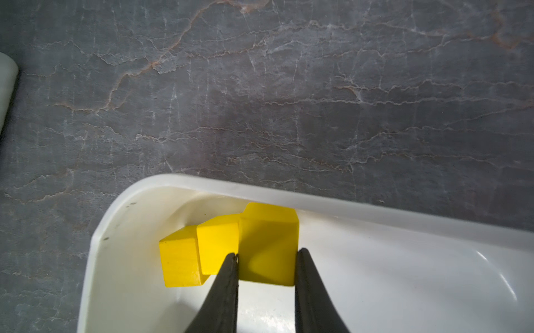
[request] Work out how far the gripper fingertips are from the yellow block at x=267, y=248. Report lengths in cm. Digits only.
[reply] 1.7
